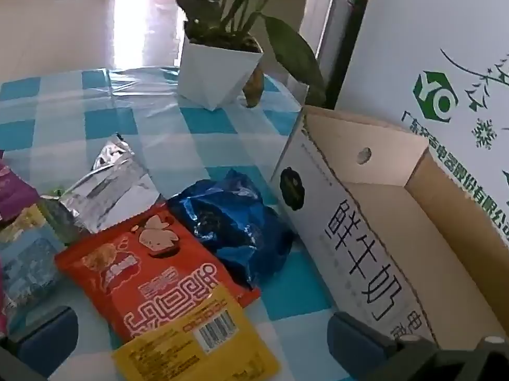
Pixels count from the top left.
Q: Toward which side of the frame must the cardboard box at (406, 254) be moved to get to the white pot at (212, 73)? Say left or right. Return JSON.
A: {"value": "left"}
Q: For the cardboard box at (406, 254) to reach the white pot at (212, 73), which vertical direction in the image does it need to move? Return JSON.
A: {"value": "up"}
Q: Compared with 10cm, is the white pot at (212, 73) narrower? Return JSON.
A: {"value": true}
